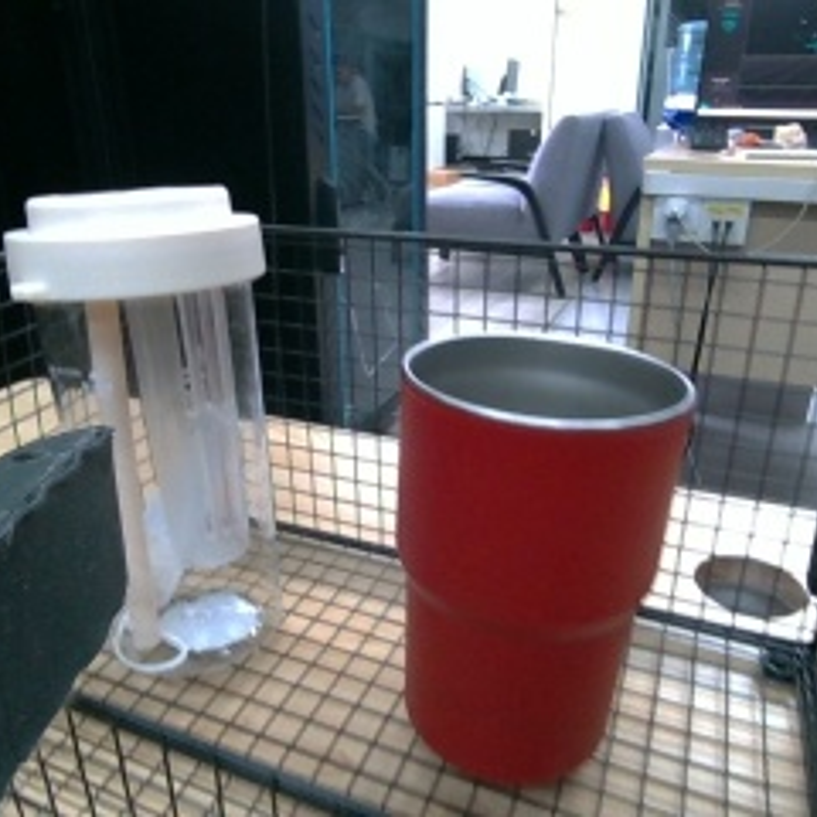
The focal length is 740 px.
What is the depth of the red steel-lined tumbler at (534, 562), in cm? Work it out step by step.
Physical size ~ 7.2 cm
Edge pixels: (401, 549), (651, 574)
Size in pixels = sqrt((651 - 401)**2 + (574 - 549)**2) = 251 px
Distance from the camera = focal length * physical size / size in pixels = 740 * 7.2 / 251 = 21.2 cm
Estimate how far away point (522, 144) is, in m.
4.857
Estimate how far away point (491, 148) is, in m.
4.934
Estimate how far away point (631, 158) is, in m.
3.494
